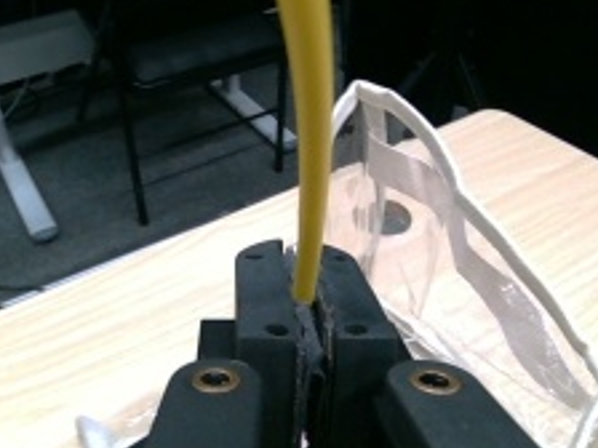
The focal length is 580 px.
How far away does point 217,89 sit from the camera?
206.3cm

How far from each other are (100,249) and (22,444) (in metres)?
1.16

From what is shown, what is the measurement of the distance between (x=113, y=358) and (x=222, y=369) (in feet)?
1.27

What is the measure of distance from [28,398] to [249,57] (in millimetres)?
1146

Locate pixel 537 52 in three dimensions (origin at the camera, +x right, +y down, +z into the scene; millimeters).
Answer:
(506, -366, 1321)

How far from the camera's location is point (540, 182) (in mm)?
621

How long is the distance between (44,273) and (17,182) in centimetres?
37.2

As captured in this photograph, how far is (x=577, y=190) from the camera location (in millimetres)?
613

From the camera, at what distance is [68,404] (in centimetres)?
39.5

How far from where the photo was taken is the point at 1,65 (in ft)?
5.18

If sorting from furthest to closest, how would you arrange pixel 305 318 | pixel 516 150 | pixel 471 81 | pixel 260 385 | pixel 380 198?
pixel 471 81, pixel 516 150, pixel 380 198, pixel 305 318, pixel 260 385

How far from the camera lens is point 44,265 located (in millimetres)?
1425

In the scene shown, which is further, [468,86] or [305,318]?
[468,86]

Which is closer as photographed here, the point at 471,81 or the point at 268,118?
the point at 471,81

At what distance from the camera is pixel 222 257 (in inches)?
20.43

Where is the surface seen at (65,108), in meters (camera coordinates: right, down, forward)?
(-0.836, -0.415, 2.023)

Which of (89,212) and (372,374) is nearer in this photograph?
(372,374)

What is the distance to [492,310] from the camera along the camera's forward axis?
0.29m

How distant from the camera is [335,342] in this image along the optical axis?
82 millimetres

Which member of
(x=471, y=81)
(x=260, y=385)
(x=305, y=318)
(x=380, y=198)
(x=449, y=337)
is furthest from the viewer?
(x=471, y=81)

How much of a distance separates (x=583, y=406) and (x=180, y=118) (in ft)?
6.00

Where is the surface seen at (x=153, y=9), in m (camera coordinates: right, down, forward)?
(-0.331, -0.484, 1.312)

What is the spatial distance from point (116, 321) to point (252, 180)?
4.132ft
